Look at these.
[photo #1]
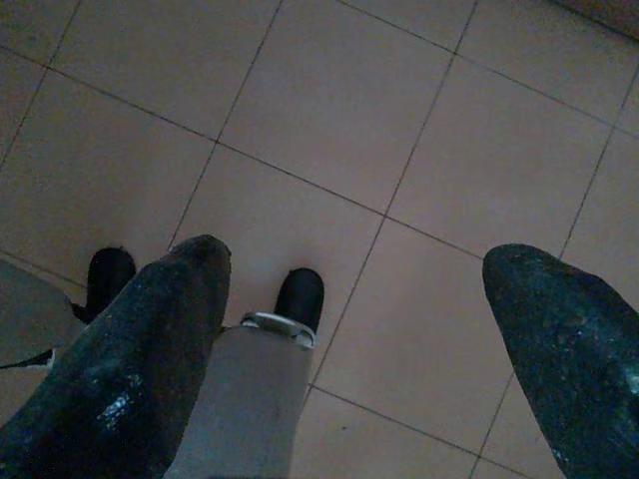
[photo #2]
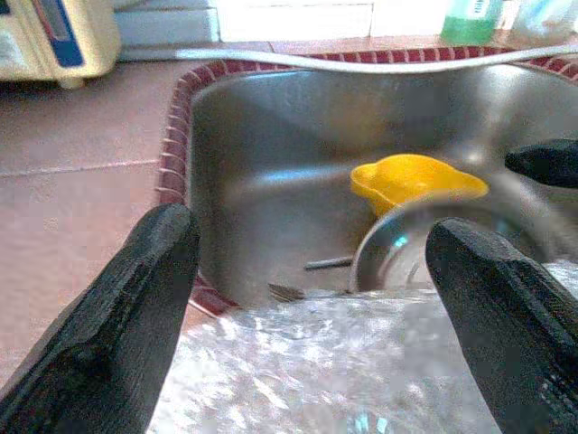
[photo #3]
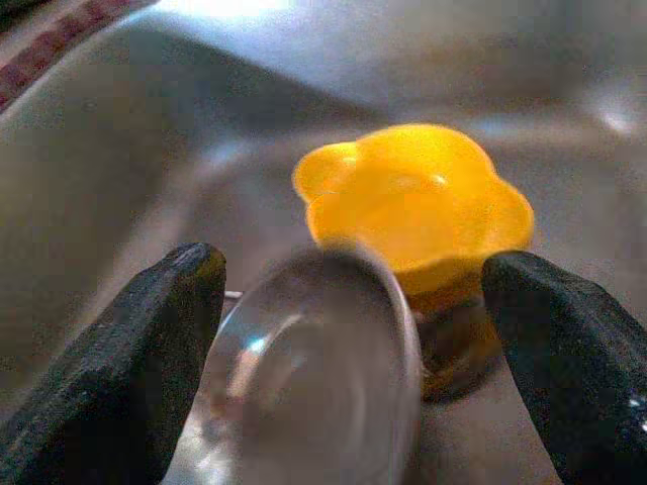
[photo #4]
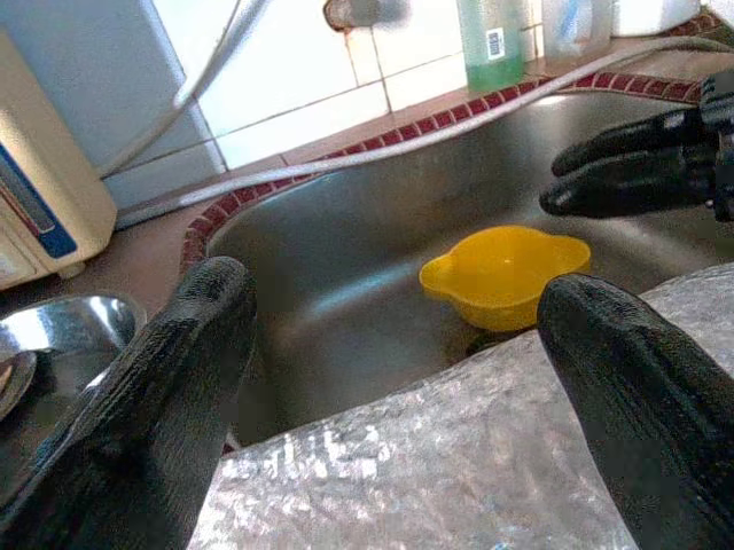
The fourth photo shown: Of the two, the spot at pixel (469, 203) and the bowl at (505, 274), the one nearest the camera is the bowl at (505, 274).
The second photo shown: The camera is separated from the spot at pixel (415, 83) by 0.424 meters.
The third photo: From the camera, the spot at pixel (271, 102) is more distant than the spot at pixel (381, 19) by 0.078 meters.
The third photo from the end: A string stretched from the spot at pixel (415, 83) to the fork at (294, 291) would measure 0.280 meters.
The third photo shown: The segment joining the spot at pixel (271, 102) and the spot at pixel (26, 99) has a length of 0.166 meters.
